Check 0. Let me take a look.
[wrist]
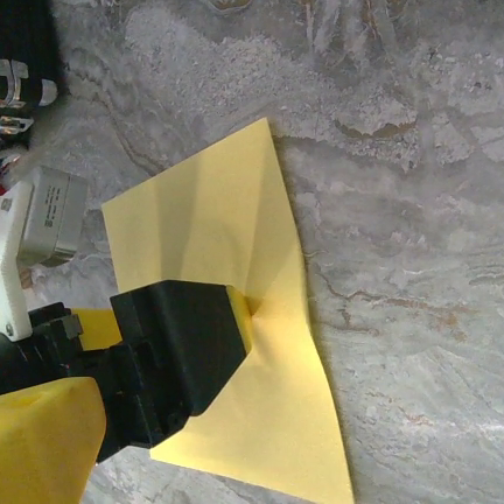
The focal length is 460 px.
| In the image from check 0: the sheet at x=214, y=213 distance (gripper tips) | 7.4 in |
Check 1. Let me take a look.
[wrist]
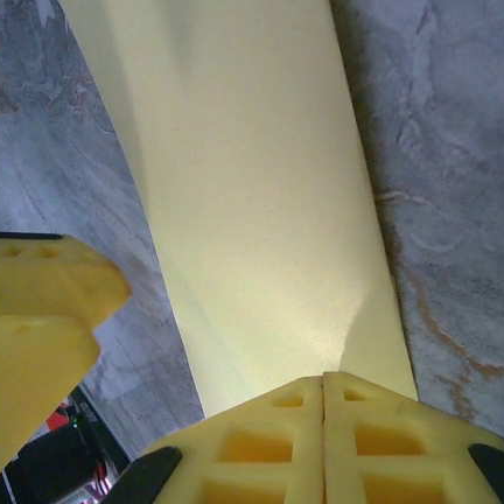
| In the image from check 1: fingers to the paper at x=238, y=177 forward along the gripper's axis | 0.9 in |
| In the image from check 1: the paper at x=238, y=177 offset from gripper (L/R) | Left 0.7 in |
